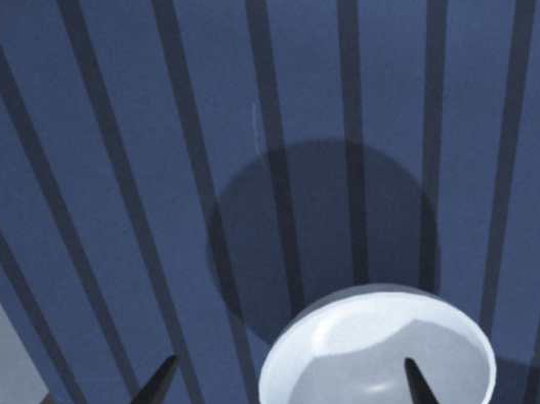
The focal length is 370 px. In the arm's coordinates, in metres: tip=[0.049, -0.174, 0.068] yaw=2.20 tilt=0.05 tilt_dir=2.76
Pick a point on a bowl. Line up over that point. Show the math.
Bowl: pixel (362, 377)
Spot straight below the gripper: (296, 243)
Error right in the image ~ 0.044 m
Error up in the image ~ -0.103 m
Image right, in the arm's axes = (cos(yaw), sin(yaw)) = (cos(2.20), sin(2.20)) = (-0.589, 0.808)
Image up, in the arm's axes = (-sin(yaw), cos(yaw)) = (-0.808, -0.589)
Move = error right * image right + error up * image up = 0.044 * (-0.589, 0.808) + (-0.103) * (-0.808, -0.589) = (0.057, 0.096) m
Goal = tip + move = (0.049, -0.174) + (0.057, 0.096) = (0.106, -0.078) m
Length of the move = sqrt(0.057**2 + 0.096**2) = 0.112 m
Lined up already (within 0.02 m)? 0.112 >= 0.02, so no
